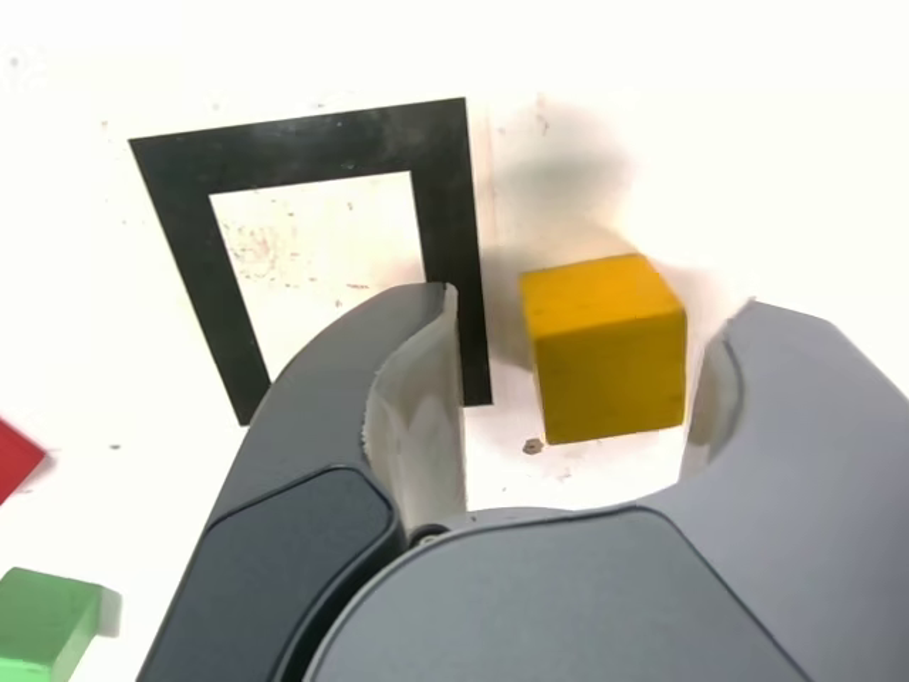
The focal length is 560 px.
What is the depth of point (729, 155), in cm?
15.9
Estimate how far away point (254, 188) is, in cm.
16.5
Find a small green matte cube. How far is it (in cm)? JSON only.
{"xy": [49, 611], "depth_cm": 24.6}
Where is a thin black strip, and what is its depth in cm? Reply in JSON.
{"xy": [418, 138], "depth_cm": 15.7}
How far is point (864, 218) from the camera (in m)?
0.17
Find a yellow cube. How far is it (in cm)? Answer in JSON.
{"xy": [604, 318], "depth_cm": 14.6}
